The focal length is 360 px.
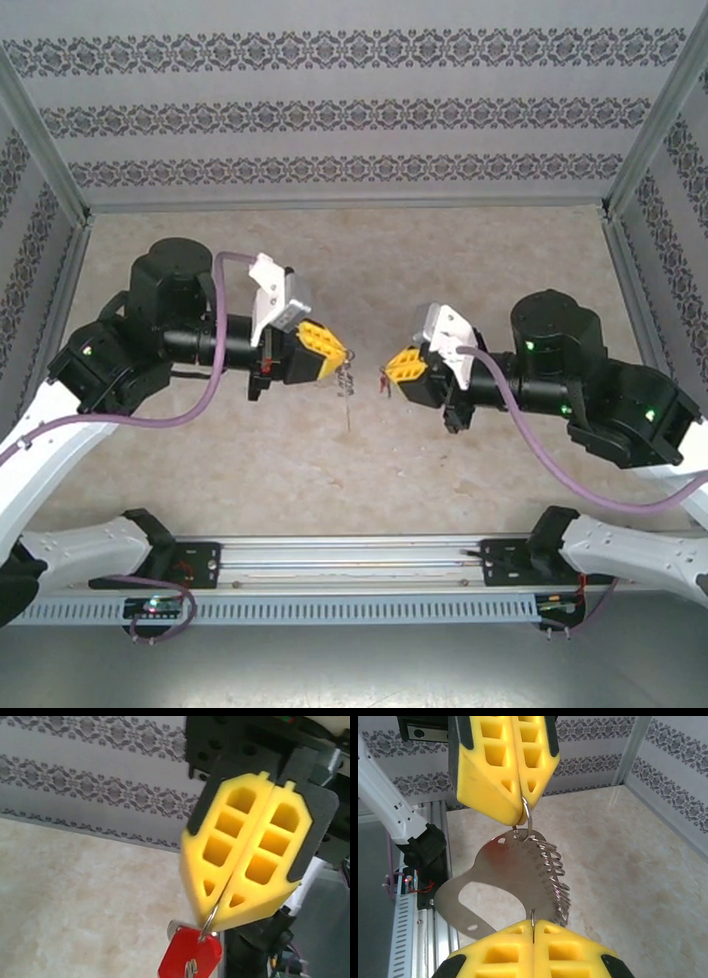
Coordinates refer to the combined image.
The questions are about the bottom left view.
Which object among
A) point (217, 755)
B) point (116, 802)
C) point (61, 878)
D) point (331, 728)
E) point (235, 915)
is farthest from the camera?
point (116, 802)

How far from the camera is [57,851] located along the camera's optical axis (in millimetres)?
716

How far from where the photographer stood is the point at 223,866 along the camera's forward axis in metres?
0.14

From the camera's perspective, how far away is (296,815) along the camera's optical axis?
14.1 cm

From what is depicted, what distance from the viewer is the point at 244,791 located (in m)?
0.15

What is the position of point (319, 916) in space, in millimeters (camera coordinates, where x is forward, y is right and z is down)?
(684, 286, 138)

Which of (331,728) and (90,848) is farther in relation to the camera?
(90,848)

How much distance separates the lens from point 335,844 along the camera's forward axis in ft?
0.60

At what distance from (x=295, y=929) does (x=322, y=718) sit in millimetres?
558

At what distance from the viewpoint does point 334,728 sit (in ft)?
0.52

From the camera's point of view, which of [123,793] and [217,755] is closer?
[217,755]

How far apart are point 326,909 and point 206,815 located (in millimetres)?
646

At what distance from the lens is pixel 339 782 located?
0.17 m

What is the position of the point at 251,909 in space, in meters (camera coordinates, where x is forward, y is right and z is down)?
(0.137, 0.030, 0.024)

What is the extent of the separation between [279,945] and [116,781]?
1.585 ft

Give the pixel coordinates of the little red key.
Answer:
(190, 956)

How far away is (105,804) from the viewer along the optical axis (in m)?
0.81
